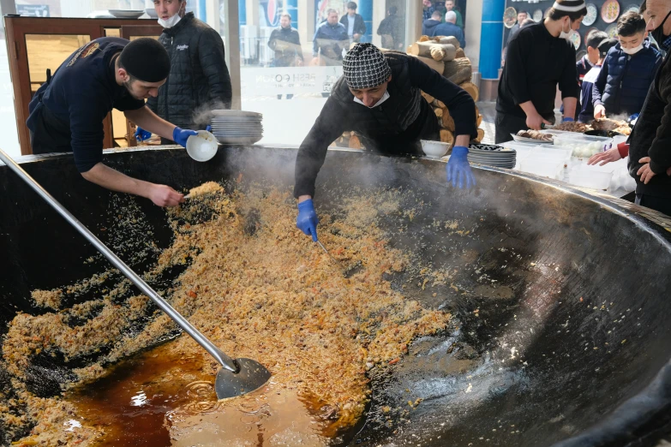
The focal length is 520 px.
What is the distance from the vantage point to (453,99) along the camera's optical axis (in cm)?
262

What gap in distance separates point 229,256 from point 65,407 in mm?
1021

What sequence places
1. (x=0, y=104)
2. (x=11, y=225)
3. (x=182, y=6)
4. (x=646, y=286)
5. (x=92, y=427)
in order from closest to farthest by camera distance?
(x=646, y=286), (x=92, y=427), (x=11, y=225), (x=182, y=6), (x=0, y=104)

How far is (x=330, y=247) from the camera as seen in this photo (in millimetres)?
2617

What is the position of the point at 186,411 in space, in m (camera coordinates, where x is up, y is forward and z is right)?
(-0.67, 1.84, -0.53)

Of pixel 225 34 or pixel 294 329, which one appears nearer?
pixel 294 329

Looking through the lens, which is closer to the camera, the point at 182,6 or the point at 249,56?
the point at 182,6

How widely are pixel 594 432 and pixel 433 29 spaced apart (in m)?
9.68

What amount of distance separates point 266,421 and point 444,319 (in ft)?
2.70

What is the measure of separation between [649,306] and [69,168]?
232 centimetres

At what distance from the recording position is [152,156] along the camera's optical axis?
2682 millimetres

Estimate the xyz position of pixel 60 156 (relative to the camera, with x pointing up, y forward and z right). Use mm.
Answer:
(307, 2379, -1257)

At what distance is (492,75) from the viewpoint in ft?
37.0

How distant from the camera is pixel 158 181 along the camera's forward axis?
8.95ft

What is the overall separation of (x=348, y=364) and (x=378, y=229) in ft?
2.63

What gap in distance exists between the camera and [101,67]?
7.39 feet

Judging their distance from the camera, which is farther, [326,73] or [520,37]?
[326,73]

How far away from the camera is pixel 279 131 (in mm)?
6711

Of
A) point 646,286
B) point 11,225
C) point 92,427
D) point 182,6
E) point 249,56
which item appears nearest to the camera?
point 646,286

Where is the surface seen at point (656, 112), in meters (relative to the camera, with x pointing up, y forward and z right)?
(0.48, 2.26, 1.40)

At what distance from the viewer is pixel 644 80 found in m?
4.65

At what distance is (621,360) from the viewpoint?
3.86 ft

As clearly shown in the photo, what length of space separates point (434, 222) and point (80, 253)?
166cm
